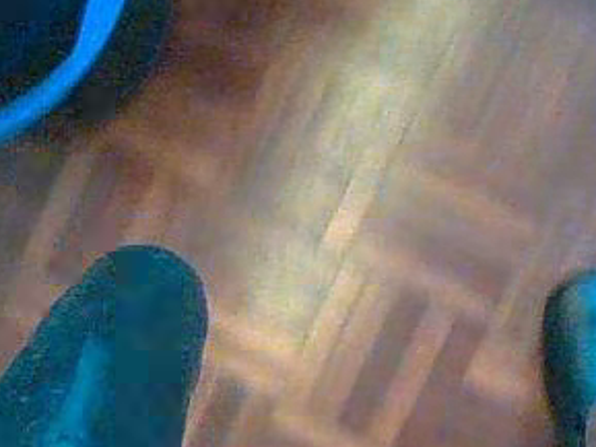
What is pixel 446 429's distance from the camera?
63.6 cm

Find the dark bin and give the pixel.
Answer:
(31, 25)

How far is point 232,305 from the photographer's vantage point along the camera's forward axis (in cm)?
67.8

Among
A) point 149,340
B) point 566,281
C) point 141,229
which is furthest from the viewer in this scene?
point 141,229

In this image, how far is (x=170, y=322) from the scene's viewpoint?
8.6 centimetres

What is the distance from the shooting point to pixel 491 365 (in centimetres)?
63.0

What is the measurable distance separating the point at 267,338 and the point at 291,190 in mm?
121

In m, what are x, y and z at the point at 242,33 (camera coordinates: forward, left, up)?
(0.683, 0.043, 0.153)

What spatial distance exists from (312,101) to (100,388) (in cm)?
60.9

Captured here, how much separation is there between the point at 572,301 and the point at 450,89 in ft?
0.622

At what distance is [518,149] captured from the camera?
63.2 centimetres

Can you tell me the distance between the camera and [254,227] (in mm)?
676

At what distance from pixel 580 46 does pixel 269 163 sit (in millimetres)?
261

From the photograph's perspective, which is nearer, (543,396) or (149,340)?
(149,340)

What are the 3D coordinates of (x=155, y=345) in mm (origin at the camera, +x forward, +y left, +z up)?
(80, 13, -12)

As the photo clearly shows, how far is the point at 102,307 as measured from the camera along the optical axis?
8.0 centimetres

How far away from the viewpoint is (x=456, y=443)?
634 millimetres

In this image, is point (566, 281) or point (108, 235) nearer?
point (566, 281)
